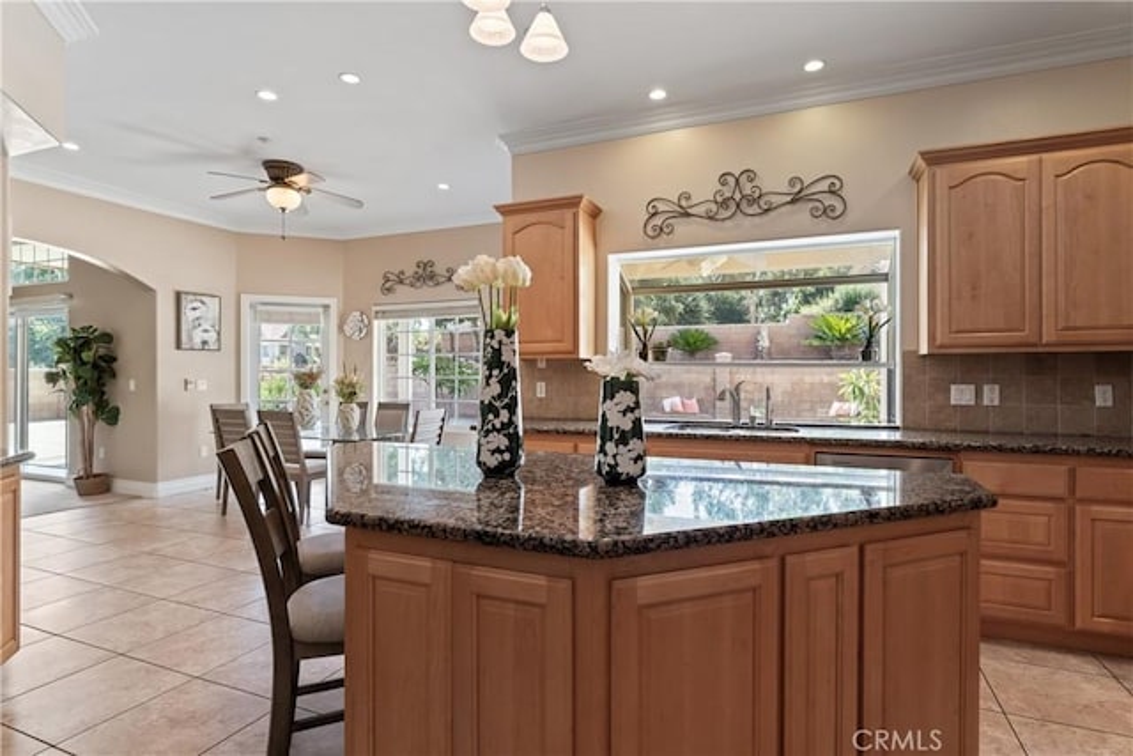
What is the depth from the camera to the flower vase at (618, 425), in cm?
168.8
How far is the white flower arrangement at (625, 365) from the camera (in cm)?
164.4
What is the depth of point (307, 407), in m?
5.207
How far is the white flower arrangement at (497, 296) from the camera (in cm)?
178.9
